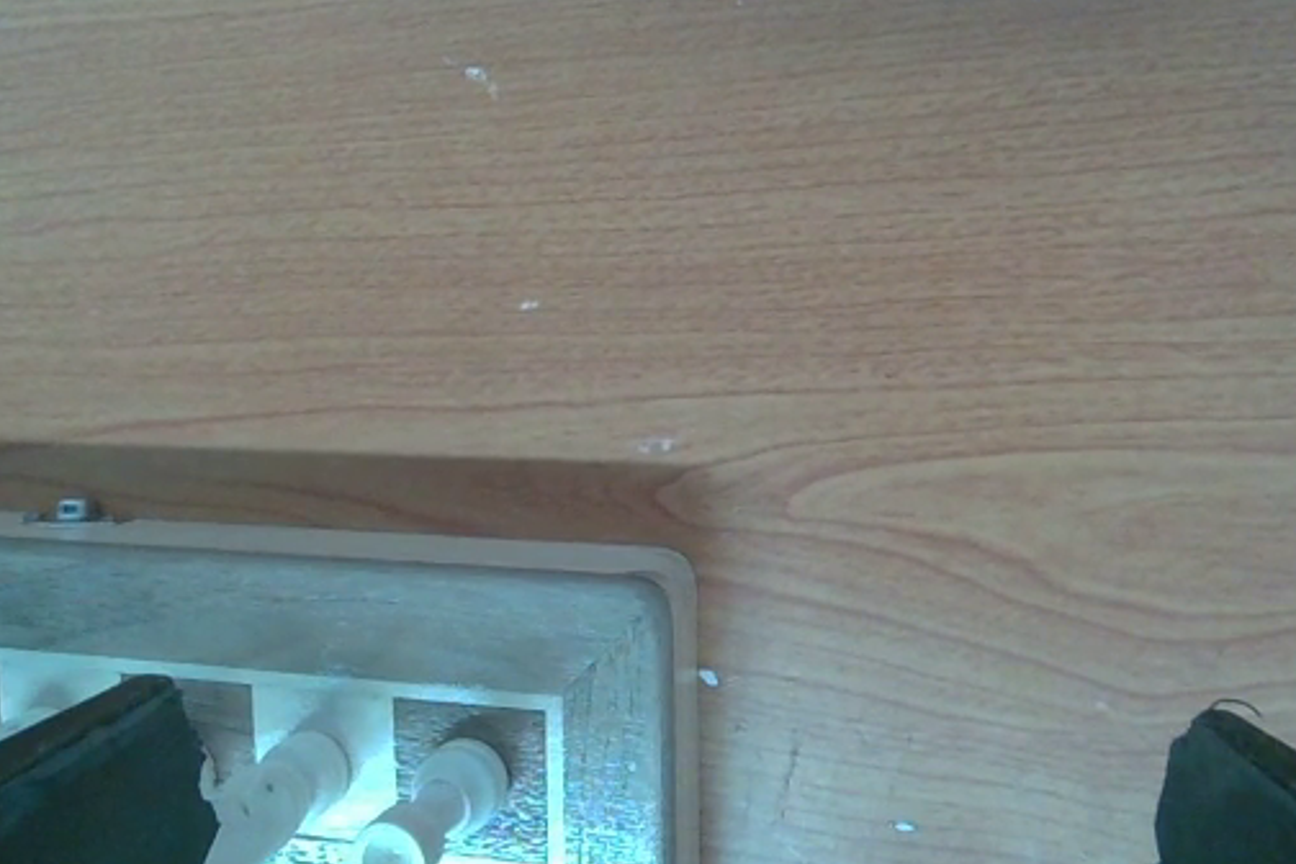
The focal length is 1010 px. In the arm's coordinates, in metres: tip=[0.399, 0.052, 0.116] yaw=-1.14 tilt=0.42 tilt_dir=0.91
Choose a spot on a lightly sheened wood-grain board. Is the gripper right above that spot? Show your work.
Lightly sheened wood-grain board: at (929, 207)
Spot straight below the gripper: (803, 532)
Error right in the image ≈ 0.023 m
Error up in the image ≈ 0.061 m
Image right, in the arm's axes = (cos(yaw), sin(yaw)) = (cos(-1.14), sin(-1.14)) = (0.418, -0.909)
Image up, in the arm's axes = (-sin(yaw), cos(yaw)) = (0.909, 0.418)
Move = error right × image right + error up × image up = 0.023 × (0.418, -0.909) + 0.061 × (0.909, 0.418) = (0.065, 0.005) m
Target = tip + move = (0.399, 0.052) + (0.065, 0.005) = (0.464, 0.057) m
Length of the move = √(0.065² + 0.005²) = 0.065 m
Lined up (within 0.02 m)? 0.065 ≥ 0.02, so no
